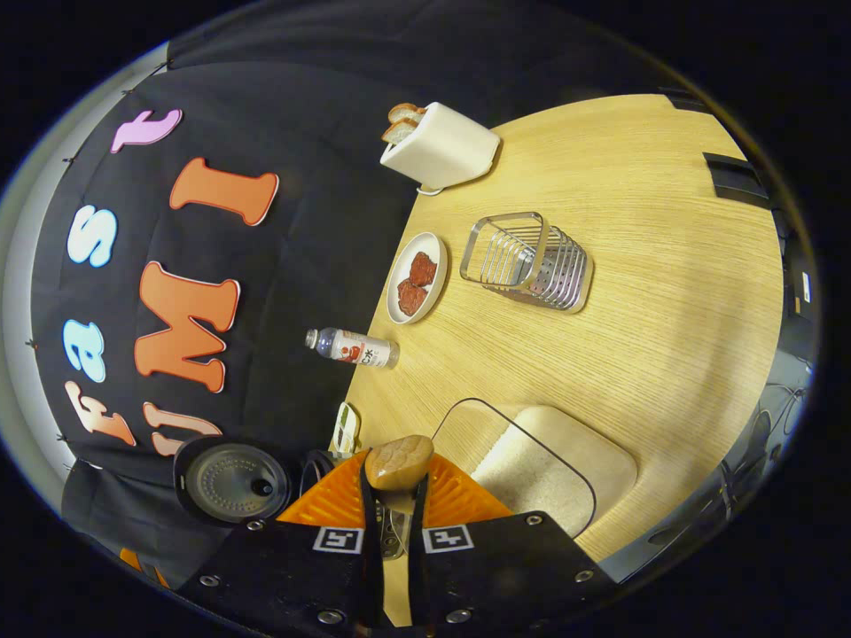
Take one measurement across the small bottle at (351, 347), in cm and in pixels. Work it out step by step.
True size ≈ 18.0 cm
Edges: (306, 337), (396, 358)
Apparent size = √((396 − 306)² + (358 − 337)²) = 92 px
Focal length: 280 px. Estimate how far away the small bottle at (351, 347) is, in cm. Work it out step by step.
Distance = focal length × true size / apparent size = 280 × 18.0 / 92 = 54.8 cm
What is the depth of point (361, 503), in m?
0.087
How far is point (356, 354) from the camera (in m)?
0.524
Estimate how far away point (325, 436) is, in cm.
88.1
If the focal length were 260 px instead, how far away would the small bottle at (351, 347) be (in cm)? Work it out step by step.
Distance = focal length × true size / apparent size = 260 × 18.0 / 92 = 50.9 cm
